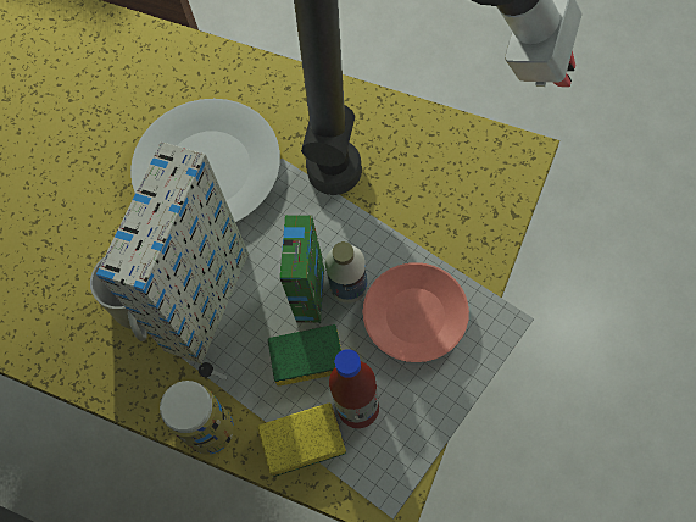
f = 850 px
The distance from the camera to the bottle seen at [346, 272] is 119 cm.
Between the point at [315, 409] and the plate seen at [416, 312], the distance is 21 cm.
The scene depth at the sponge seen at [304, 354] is 122 cm.
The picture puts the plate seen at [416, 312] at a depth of 126 cm.
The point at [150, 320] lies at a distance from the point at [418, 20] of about 172 cm.
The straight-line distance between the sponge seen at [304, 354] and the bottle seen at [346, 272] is 14 cm.
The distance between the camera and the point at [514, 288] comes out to 221 cm.
